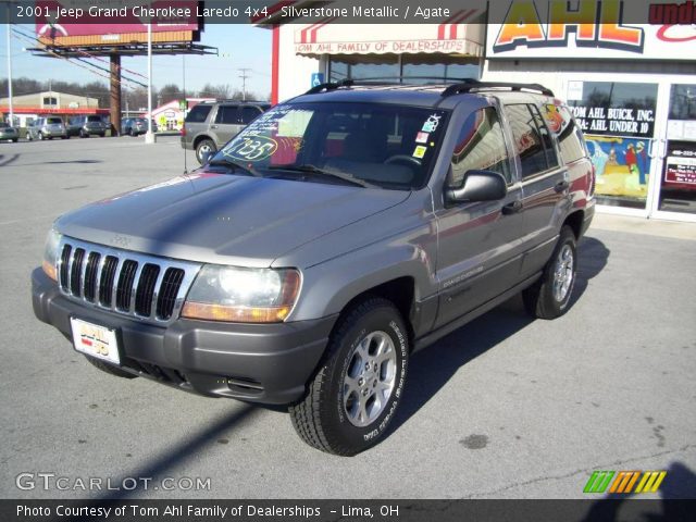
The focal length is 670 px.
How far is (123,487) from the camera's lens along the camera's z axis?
313 cm

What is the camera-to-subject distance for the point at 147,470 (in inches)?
129

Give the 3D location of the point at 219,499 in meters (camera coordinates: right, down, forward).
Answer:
(-0.59, 1.10, 3.07)

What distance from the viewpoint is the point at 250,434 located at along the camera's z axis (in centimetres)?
364

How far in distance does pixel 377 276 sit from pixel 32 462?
193cm

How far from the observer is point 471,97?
4.45 meters

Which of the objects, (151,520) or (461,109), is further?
(461,109)

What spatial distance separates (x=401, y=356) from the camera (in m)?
3.66

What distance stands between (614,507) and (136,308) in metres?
2.43

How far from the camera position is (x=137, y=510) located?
9.73 feet

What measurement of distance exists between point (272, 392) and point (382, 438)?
0.92 metres

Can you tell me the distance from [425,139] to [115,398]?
243 cm

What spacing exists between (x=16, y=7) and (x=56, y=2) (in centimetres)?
434

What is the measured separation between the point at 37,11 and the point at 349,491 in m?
59.7

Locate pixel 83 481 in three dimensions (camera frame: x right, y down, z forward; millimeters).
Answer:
(-1250, 1040, 3160)

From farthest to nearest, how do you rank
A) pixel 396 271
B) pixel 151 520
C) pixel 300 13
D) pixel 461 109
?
pixel 300 13 → pixel 461 109 → pixel 396 271 → pixel 151 520

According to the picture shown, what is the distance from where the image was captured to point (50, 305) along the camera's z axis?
11.5 ft

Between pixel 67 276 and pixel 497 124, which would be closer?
pixel 67 276

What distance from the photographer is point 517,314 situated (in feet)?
19.9

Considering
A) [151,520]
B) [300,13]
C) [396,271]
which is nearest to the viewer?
[151,520]

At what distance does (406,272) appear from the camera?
139 inches

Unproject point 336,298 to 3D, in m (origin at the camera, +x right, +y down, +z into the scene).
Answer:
(-0.05, 0.17, 3.08)

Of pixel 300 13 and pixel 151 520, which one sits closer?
pixel 151 520
